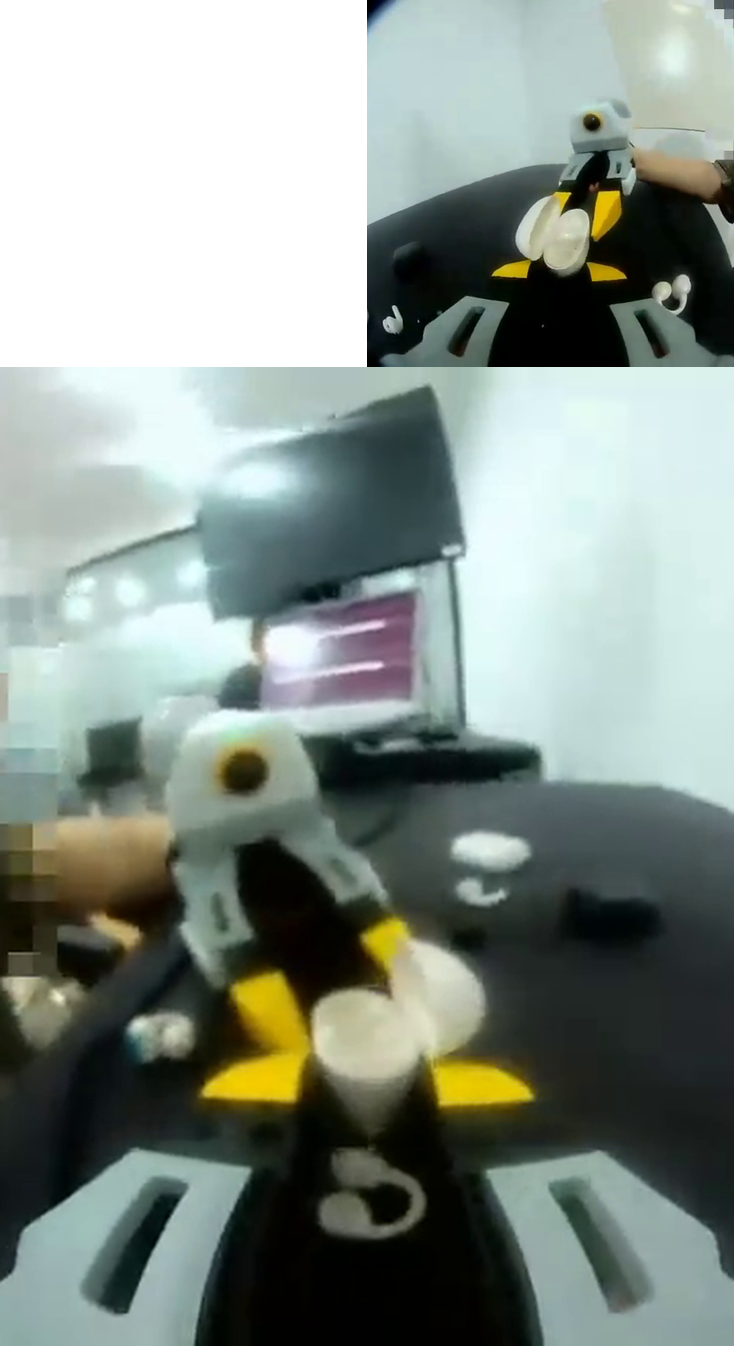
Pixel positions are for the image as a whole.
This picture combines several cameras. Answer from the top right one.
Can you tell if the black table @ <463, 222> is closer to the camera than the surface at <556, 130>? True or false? true
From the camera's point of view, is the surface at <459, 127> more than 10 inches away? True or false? true
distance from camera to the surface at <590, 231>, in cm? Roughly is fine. 12 centimetres from the camera.
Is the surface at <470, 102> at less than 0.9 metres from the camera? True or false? true
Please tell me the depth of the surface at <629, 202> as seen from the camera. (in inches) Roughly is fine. The depth is 10 inches.
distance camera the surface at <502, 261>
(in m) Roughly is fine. Its depth is about 0.14 metres.
